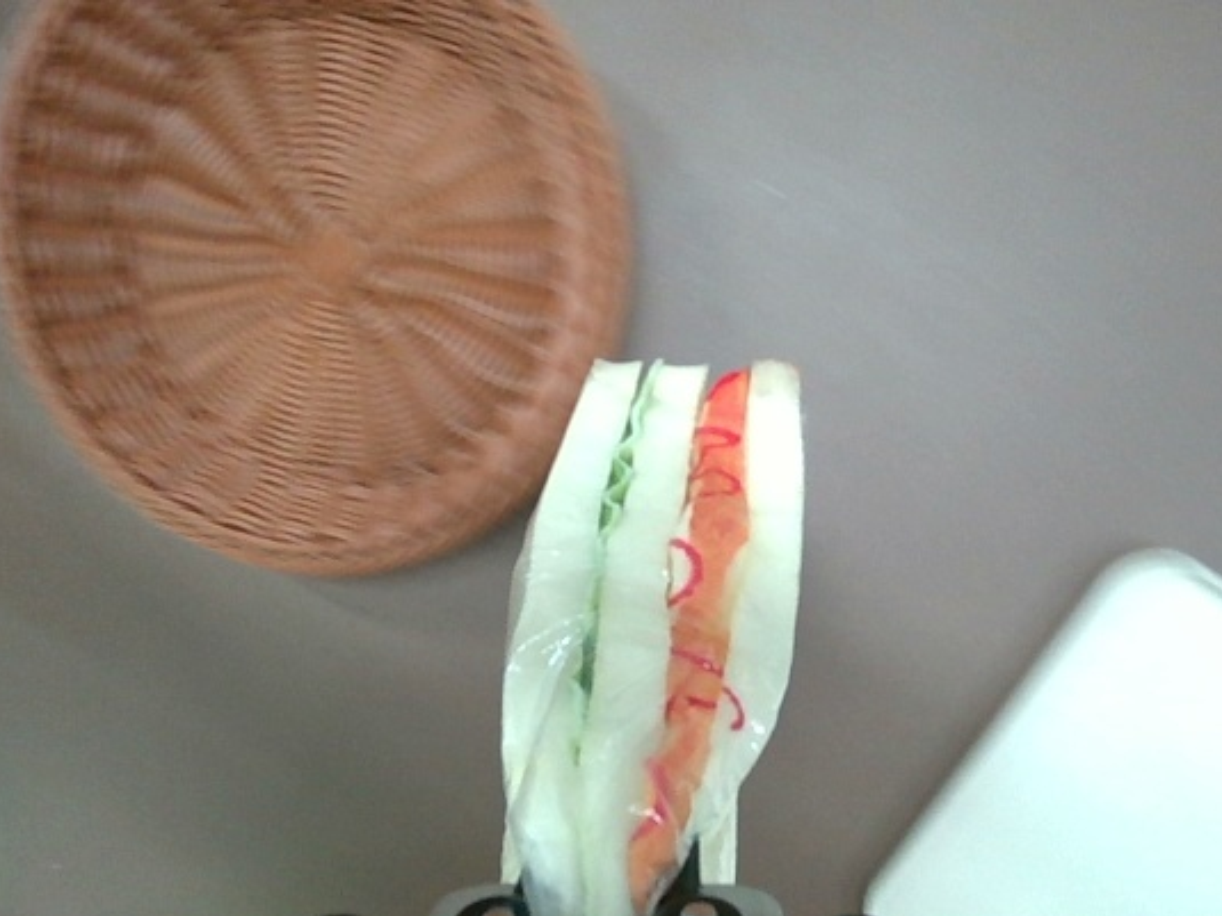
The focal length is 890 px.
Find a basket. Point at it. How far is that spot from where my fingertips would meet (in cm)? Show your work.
Where the fingertips would meet: at (625, 843), depth: about 16.3 cm
Basket: at (311, 240), depth: about 42.9 cm
Ahead = object depth - fingertip depth = 42.9 - 16.3 = 26.6 cm
Right of the fingertips: about -17.3 cm
Down from the fingertips: about -20.8 cm
Distance = sqrt(ahead^2 + right^2 + down^2) = sqrt(26.6^2 + (-17.3)^2 + (-20.8)^2) = 37.9 cm
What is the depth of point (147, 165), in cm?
42.7
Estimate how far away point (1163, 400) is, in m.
0.425
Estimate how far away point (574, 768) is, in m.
0.132
